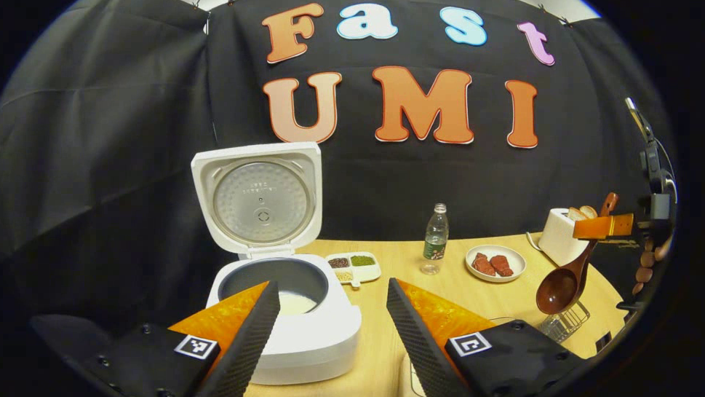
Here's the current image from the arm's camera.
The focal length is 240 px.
Operator: Where in the image do you see a plastic bottle, and how far from the camera (in cm)? Format: JSON
Robot: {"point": [436, 239], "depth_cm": 57.9}
Operator: Distance of the surface at (174, 218) from the lens? In cm, please. Format: JSON
Robot: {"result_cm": 68.1}
Operator: Estimate the distance between the camera and the surface at (449, 67). In cm, please. Format: JSON
Robot: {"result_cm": 65.7}
